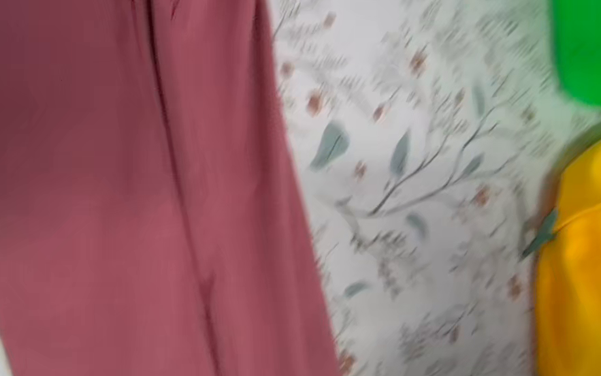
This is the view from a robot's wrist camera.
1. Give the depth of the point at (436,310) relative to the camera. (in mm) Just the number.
313
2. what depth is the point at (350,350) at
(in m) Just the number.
0.263
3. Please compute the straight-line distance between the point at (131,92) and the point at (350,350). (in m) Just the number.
0.174
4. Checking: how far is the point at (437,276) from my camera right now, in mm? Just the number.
313
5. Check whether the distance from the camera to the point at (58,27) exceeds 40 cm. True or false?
false
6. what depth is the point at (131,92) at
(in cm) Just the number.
17.5
